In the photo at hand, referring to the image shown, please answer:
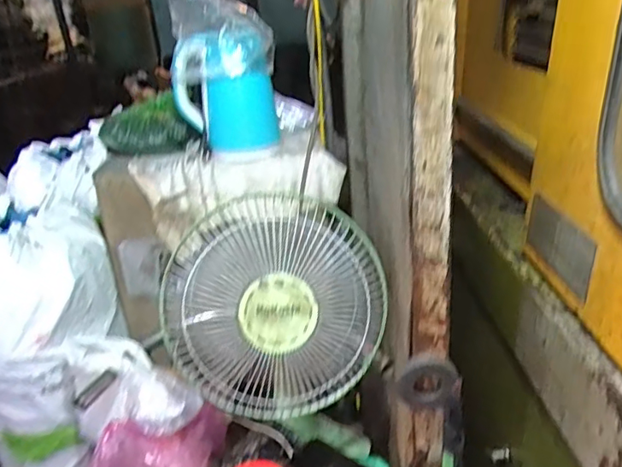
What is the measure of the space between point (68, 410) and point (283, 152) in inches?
28.82

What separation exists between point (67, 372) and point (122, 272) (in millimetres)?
237

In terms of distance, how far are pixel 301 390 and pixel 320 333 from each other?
94 millimetres

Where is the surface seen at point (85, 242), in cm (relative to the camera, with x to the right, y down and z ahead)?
(-49.8, 2.0, 117.5)

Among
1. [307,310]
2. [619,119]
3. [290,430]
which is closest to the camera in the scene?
[619,119]

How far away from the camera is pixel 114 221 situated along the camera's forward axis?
1153 millimetres

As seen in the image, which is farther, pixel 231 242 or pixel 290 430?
pixel 290 430

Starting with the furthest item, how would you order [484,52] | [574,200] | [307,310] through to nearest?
[484,52], [307,310], [574,200]

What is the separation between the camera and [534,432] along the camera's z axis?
824mm

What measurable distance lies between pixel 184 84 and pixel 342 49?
0.341 meters

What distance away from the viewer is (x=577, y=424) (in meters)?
0.656

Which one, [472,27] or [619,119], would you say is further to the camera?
[472,27]

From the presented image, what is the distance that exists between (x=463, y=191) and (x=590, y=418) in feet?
1.923

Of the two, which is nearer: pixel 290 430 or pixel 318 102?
pixel 290 430

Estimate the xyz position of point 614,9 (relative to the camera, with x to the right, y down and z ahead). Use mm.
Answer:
(327, -240, 572)

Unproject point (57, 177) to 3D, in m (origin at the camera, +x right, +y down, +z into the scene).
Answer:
(-0.664, -0.147, 1.392)

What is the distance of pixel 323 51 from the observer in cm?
112.3

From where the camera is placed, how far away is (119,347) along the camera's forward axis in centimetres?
102.3

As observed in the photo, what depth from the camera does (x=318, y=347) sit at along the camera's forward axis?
2.688 feet

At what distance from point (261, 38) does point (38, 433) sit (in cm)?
99.2

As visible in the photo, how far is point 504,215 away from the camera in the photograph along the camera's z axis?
99.6 centimetres

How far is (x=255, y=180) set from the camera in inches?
44.89

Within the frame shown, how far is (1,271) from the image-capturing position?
1.049 meters
